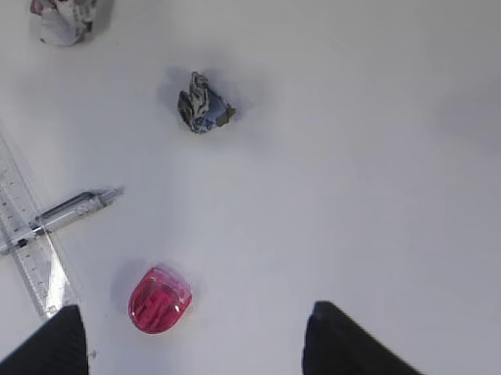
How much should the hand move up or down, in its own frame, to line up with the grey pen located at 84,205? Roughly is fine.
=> down 6 cm
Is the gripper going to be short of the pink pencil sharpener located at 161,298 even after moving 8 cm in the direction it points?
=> yes
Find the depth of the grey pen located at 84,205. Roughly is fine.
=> about 33 cm
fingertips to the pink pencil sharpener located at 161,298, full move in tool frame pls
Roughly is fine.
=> left 2 cm, then down 11 cm, then forward 18 cm
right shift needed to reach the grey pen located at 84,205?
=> no
